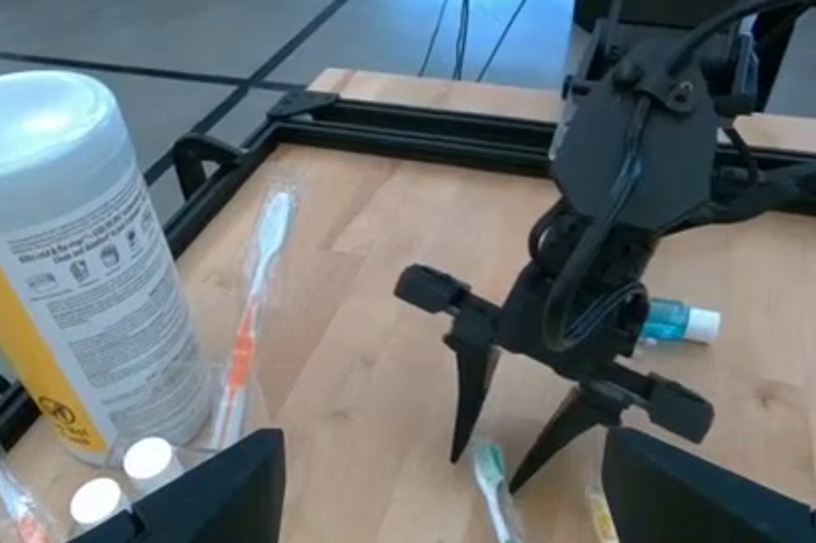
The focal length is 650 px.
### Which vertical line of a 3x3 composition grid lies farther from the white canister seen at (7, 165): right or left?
right

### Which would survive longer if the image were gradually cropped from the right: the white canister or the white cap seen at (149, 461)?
the white canister

